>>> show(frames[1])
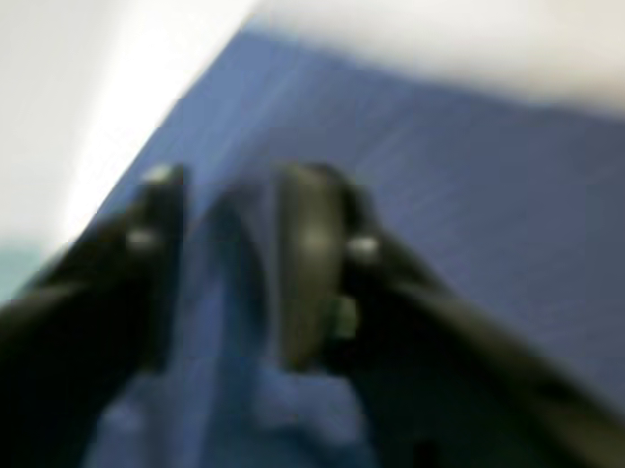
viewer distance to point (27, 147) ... 166 millimetres.
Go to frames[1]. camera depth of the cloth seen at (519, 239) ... 184 millimetres.
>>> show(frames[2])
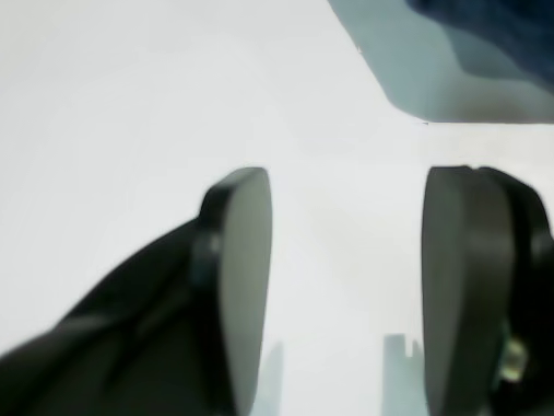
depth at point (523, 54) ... 173 millimetres.
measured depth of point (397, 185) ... 184 millimetres.
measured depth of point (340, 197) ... 188 millimetres.
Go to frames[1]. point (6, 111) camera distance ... 166 millimetres.
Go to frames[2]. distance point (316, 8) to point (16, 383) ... 181 millimetres.
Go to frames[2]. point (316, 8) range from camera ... 217 millimetres.
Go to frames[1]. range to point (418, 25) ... 190 millimetres.
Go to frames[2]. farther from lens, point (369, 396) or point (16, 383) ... Point (369, 396).
